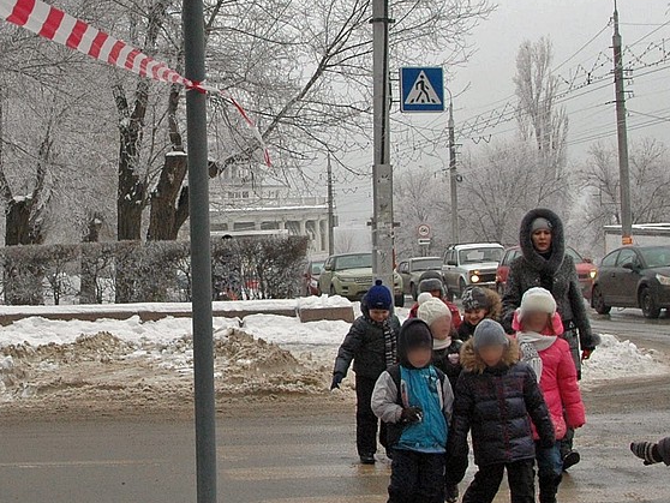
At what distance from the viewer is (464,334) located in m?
9.14

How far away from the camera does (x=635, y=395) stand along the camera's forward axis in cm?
1324

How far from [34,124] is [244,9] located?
15.9 ft

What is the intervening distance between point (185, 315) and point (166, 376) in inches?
89.1

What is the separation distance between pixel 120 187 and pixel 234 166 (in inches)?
98.0

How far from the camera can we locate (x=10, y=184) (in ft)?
81.3

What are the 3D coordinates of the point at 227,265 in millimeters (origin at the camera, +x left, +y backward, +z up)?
(1828, -18467, -246)

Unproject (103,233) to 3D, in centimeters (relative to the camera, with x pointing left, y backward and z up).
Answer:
(704, -3264, 53)

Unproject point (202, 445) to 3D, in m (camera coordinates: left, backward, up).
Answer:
(0.35, -2.87, -0.51)

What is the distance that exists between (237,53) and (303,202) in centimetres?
837

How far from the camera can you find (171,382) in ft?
42.8

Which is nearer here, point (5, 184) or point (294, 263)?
point (294, 263)

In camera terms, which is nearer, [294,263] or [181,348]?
[181,348]

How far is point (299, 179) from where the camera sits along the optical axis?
78.9ft

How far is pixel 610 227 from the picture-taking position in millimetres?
44428

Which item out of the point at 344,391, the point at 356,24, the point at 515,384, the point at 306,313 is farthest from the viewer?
the point at 356,24

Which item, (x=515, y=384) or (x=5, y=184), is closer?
(x=515, y=384)

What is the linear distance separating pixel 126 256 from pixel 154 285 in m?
0.67

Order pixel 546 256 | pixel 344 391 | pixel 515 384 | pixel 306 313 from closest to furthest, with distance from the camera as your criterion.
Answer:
1. pixel 515 384
2. pixel 546 256
3. pixel 344 391
4. pixel 306 313

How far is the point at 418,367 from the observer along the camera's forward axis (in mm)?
6932

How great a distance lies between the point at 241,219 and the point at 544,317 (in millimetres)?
45646

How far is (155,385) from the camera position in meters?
12.8

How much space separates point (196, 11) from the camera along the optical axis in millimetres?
2866
